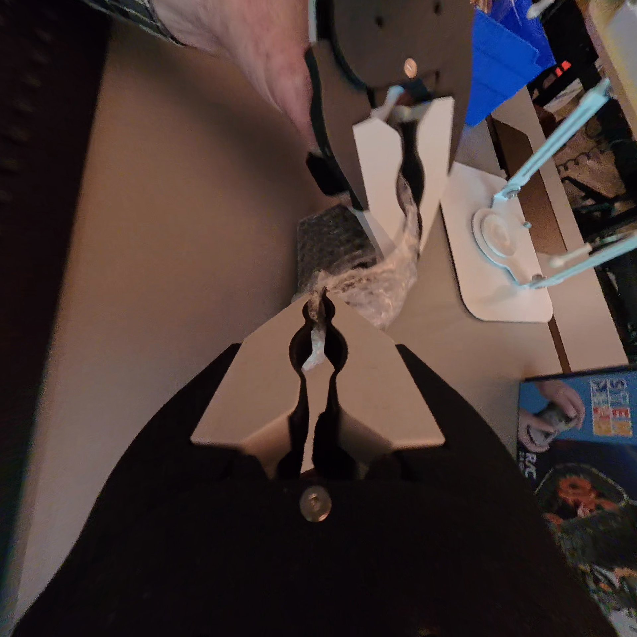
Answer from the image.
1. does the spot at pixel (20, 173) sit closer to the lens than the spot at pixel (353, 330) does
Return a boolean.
false
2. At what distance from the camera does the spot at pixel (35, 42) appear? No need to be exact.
Approximately 18 cm.
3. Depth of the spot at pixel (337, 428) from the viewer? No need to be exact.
The spot at pixel (337, 428) sits about 8 cm away.
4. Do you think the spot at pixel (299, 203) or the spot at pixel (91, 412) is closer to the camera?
That would be the spot at pixel (91, 412).
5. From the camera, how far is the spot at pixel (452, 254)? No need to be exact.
Close to 32 cm.
